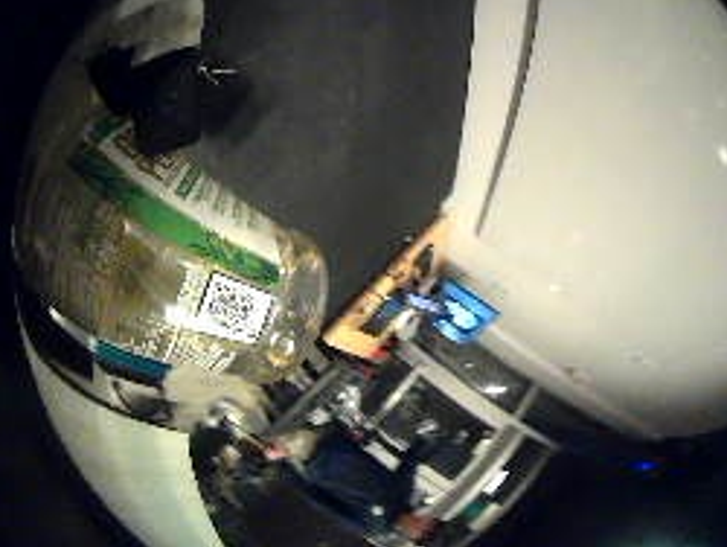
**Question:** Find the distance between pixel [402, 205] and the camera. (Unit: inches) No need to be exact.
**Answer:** Around 23 inches.

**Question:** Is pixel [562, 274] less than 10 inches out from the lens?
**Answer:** No.

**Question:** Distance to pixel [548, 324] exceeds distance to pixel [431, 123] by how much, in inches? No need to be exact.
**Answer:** Around 18 inches.

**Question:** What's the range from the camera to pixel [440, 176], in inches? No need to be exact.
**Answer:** Around 26 inches.

